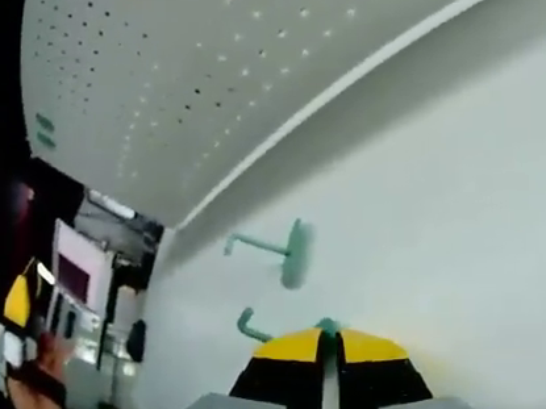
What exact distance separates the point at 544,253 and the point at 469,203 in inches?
1.56

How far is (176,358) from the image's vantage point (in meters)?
0.30

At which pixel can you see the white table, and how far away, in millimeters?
(536,217), 65 millimeters

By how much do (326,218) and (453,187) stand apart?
0.268 feet

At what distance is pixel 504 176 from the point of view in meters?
0.08

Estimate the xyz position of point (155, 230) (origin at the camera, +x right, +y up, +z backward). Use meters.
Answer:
(-1.389, -0.304, -3.077)

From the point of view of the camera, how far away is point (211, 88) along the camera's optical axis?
250 millimetres

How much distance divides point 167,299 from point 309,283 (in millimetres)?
363

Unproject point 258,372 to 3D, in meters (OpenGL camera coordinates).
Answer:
(-0.007, -0.050, -0.073)

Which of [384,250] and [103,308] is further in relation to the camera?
[103,308]

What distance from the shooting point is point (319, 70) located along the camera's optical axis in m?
0.22

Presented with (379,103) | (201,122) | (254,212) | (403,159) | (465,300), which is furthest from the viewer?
(201,122)

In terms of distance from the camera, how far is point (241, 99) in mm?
256

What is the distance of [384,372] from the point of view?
0.218 feet

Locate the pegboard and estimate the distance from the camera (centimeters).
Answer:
(246, 20), 18.6 centimeters

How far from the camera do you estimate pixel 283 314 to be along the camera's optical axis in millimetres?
165

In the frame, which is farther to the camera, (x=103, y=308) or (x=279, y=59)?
(x=103, y=308)

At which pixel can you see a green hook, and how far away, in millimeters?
(245, 325), 189 millimeters

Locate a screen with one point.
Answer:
[78,270]

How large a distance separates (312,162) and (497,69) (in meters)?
0.15

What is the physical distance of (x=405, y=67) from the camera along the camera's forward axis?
0.16 m
